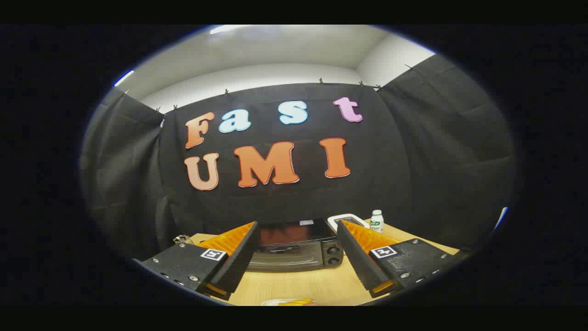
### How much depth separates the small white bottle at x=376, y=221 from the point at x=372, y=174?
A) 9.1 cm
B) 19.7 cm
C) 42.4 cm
C) 42.4 cm

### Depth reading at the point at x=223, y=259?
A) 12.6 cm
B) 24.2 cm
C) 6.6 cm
C) 6.6 cm

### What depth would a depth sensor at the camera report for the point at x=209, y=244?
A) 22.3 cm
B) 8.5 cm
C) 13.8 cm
B) 8.5 cm

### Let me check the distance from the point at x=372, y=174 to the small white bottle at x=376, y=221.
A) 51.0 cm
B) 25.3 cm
A) 51.0 cm

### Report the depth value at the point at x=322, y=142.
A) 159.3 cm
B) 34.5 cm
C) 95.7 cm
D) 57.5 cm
C) 95.7 cm

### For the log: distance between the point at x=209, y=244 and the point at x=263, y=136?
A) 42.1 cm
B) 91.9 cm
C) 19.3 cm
B) 91.9 cm

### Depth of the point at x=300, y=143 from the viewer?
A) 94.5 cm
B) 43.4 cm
A) 94.5 cm

